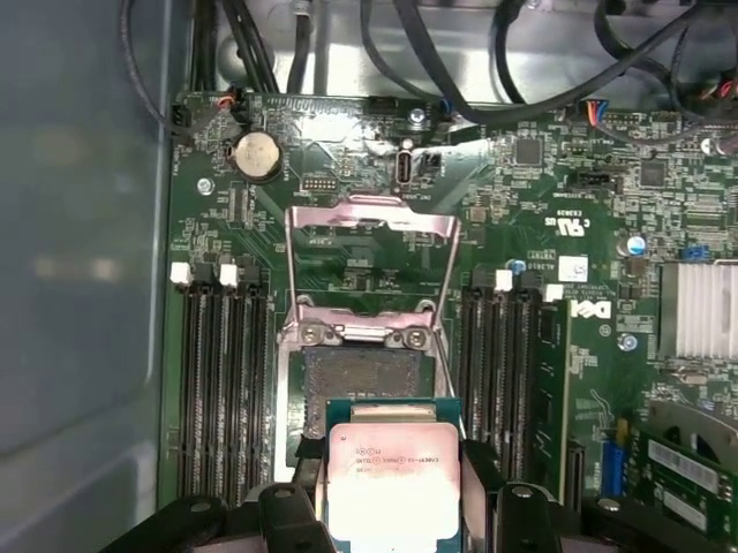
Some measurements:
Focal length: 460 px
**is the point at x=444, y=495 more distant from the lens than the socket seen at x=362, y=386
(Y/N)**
N

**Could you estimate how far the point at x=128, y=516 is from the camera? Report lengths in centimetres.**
18.9 cm

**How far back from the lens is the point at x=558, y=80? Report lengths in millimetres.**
222 mm

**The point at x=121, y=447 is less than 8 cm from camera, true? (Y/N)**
N

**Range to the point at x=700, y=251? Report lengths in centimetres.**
20.5 cm

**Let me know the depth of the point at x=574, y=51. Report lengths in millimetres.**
222 mm

